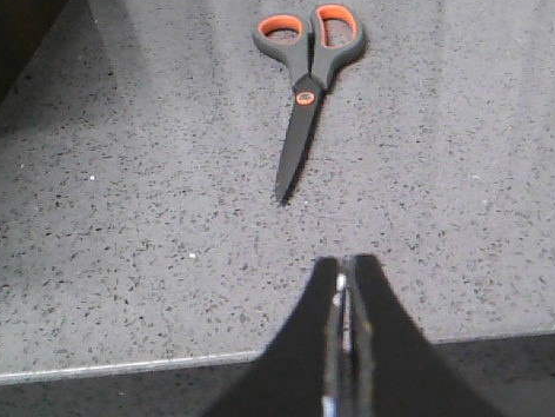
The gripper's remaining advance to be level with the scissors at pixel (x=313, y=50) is 28.9 cm.
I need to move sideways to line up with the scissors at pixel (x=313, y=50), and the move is 2.0 cm to the left.
